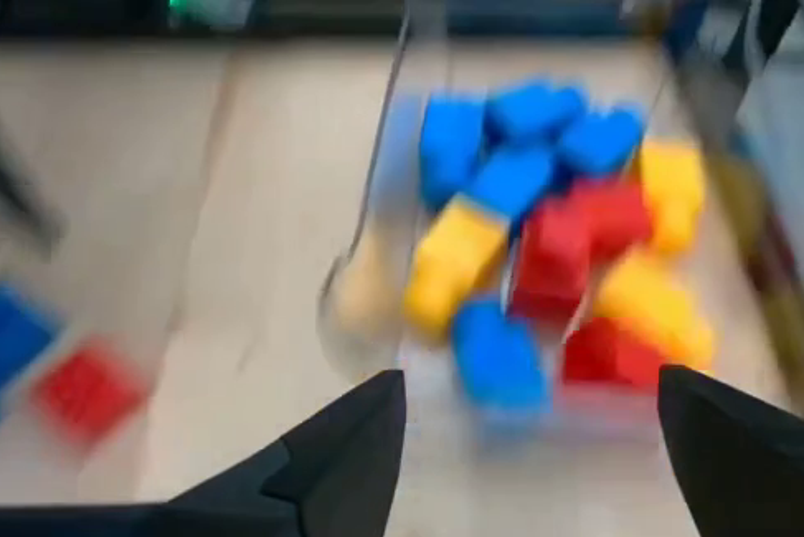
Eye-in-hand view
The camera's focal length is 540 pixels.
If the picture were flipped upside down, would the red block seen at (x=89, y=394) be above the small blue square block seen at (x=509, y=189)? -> yes
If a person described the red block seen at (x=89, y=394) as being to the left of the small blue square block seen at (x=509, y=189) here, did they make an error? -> no
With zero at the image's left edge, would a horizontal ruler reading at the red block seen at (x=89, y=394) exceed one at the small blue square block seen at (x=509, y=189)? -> no
